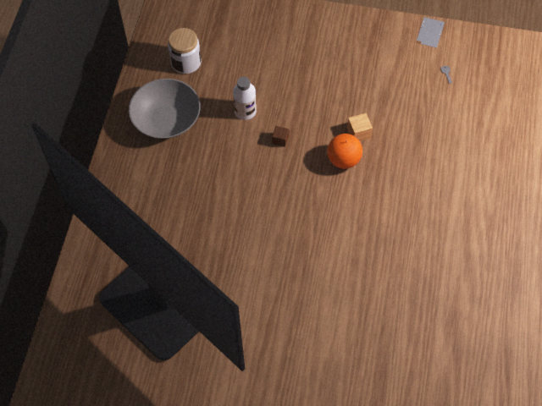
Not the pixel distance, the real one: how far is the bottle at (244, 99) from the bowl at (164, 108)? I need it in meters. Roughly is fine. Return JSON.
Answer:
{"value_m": 0.2}
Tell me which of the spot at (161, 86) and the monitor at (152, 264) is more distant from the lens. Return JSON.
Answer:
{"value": "spot at (161, 86)"}
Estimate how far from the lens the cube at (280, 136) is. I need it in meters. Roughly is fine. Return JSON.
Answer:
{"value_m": 2.2}
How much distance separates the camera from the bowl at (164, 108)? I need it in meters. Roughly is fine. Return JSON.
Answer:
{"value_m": 2.3}
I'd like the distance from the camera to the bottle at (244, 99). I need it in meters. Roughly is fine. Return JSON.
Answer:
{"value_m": 2.2}
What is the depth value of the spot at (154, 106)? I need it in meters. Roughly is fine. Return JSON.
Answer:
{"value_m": 2.3}
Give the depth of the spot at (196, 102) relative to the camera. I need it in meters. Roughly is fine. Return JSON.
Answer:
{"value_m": 2.3}
